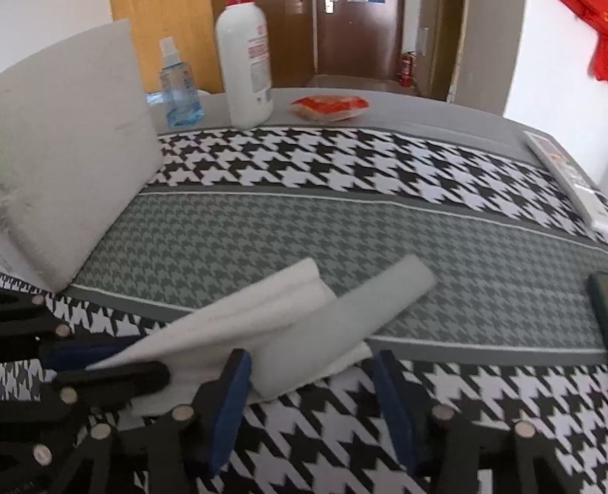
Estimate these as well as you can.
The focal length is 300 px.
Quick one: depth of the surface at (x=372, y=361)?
124 mm.
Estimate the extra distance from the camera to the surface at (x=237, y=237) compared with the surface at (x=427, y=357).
62 mm.
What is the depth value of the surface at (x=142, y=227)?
202 mm.
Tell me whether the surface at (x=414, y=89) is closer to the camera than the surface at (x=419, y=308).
No.
